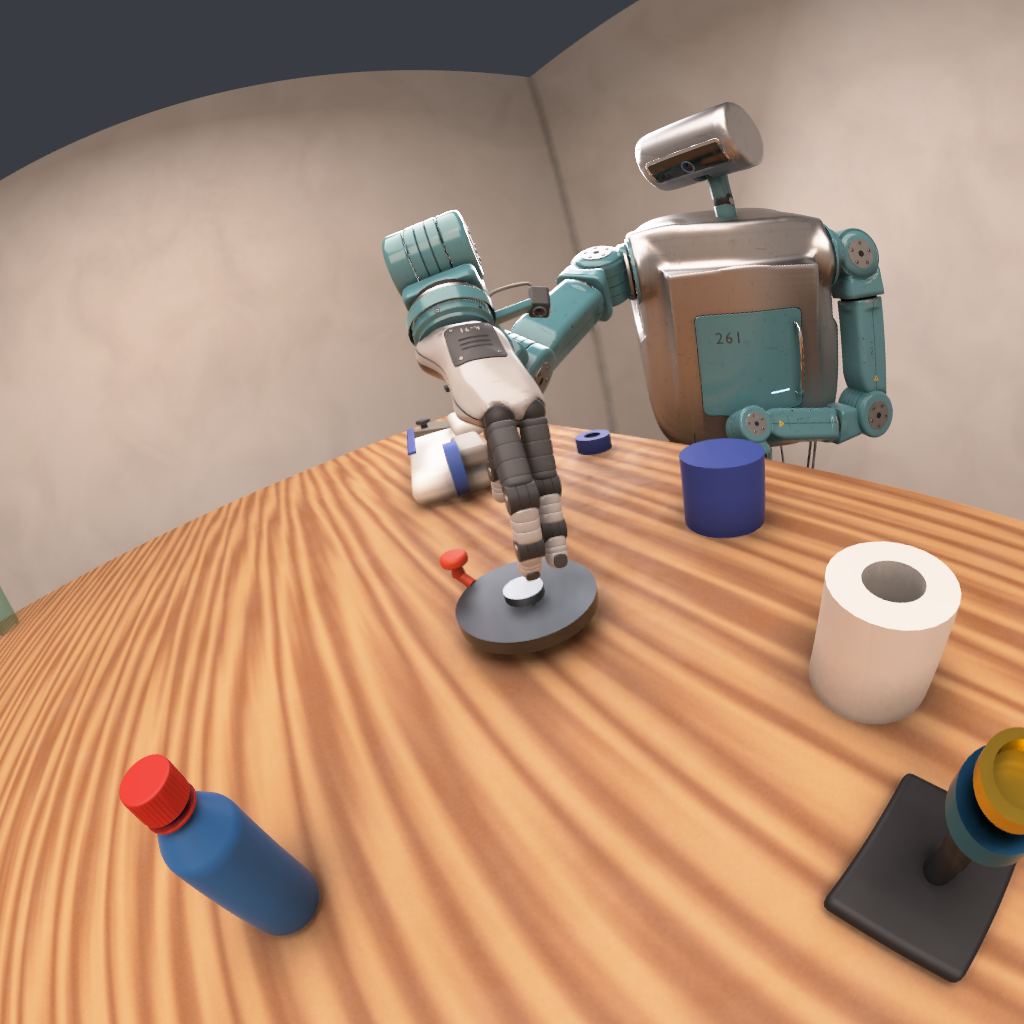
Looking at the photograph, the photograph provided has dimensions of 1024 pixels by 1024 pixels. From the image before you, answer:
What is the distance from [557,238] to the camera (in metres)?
2.335

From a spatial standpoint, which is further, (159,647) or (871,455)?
(871,455)

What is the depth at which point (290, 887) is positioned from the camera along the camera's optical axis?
0.162m

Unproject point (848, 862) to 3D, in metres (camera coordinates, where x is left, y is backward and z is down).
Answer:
(-0.161, -0.135, 0.168)

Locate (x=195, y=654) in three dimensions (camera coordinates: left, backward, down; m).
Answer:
(0.374, -0.444, 0.168)

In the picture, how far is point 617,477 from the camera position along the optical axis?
64.0 cm

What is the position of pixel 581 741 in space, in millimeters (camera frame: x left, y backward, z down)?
(-43, -262, 142)

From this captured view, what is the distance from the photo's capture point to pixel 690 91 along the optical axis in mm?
1337

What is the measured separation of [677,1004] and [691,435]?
84.3 cm

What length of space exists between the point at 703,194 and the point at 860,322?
1474mm

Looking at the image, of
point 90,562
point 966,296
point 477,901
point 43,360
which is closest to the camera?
point 477,901

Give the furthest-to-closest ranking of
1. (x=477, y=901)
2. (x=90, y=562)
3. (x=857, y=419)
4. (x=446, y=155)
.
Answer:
(x=446, y=155) > (x=90, y=562) > (x=857, y=419) > (x=477, y=901)

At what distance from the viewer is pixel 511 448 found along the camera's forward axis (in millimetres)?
249

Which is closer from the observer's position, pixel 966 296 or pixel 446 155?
pixel 966 296

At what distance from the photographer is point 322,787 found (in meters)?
0.259

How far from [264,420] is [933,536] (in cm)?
215.0

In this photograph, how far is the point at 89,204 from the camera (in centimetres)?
108.4

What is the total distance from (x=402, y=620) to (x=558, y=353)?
41.9 cm

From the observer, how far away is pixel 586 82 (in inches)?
66.92

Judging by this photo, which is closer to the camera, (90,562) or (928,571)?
(928,571)

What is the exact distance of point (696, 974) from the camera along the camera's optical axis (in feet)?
0.380

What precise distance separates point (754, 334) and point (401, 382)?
1.735 metres

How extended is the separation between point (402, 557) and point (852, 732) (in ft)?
1.639
